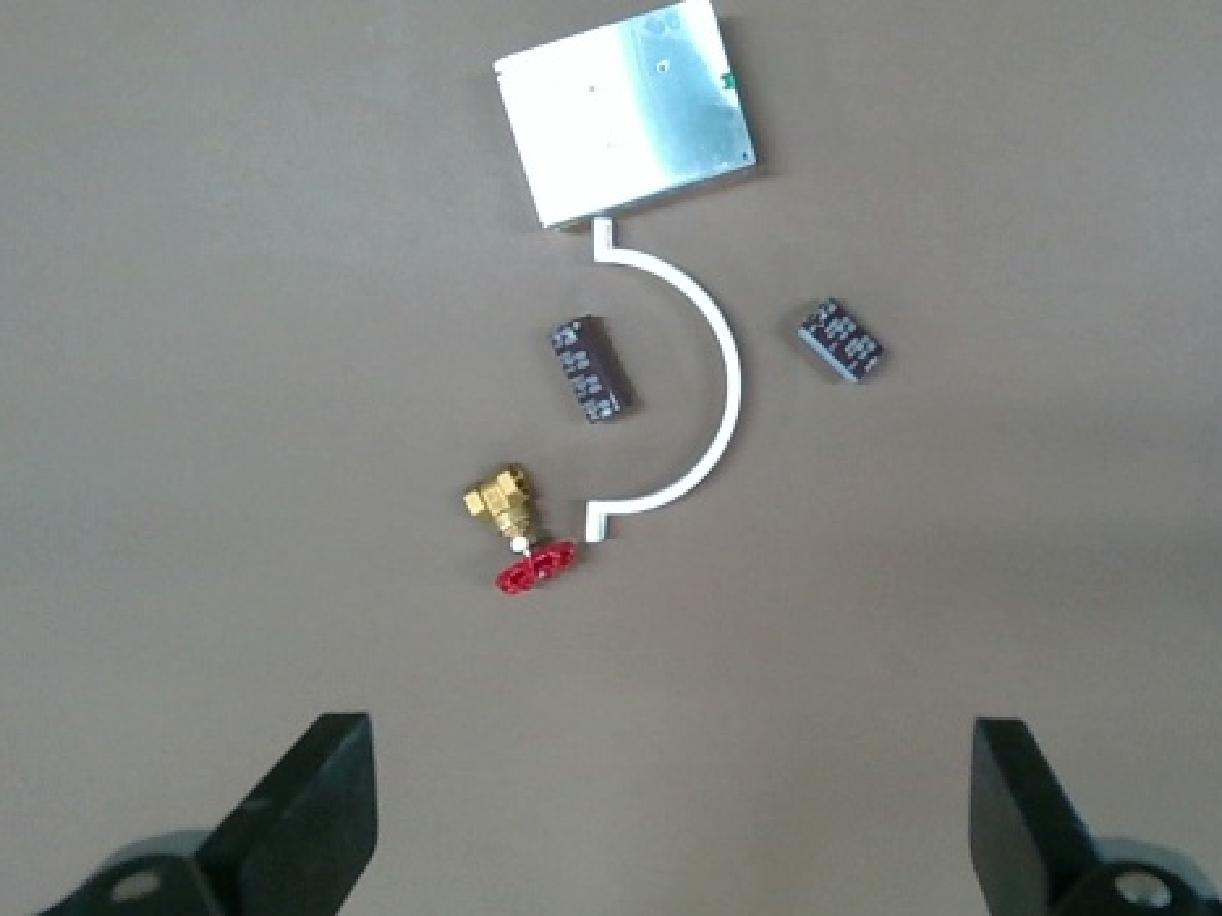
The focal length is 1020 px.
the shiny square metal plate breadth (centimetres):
13
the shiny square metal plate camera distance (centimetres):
58
